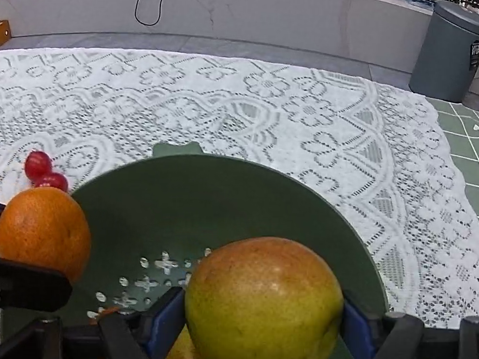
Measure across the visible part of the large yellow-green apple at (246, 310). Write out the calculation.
True size ≈ 5.4 cm
Endpoints: (185, 310), (341, 310)
Apparent size = 341 − 185 = 156 px
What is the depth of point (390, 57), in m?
1.424
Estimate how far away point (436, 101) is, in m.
0.484
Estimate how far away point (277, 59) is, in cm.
139.2
